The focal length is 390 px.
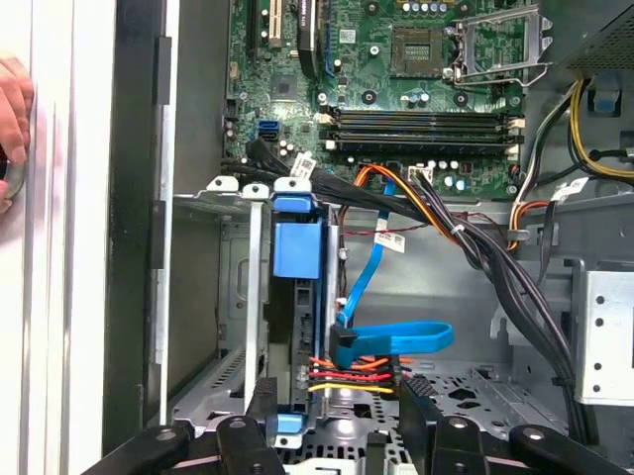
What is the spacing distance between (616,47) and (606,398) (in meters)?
0.223

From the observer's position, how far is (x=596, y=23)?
0.241 metres

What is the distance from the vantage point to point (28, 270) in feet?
1.199

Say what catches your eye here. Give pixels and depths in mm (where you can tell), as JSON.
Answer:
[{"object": "green circuit board", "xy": [396, 69], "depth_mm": 323}, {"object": "flat blue cable", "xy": [396, 339]}, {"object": "blue rail", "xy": [298, 248], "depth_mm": 189}, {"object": "disk", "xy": [302, 328], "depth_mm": 194}]

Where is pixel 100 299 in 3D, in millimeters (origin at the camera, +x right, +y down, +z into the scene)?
(-198, 53, 362)

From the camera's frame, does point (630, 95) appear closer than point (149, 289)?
No

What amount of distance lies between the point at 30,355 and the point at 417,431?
391 millimetres

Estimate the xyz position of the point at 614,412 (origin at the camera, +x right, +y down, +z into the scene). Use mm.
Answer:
(152, 86, 197)

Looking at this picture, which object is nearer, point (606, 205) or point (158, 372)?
point (158, 372)

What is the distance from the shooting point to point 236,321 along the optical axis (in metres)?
0.345

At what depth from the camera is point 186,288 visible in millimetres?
253

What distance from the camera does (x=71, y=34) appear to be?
362mm

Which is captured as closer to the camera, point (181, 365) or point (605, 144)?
point (181, 365)

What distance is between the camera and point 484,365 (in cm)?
33.7

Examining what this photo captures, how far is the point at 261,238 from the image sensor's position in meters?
0.194

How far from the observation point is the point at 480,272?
0.339m

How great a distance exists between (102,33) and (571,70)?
400 mm

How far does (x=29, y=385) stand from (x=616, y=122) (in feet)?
1.878
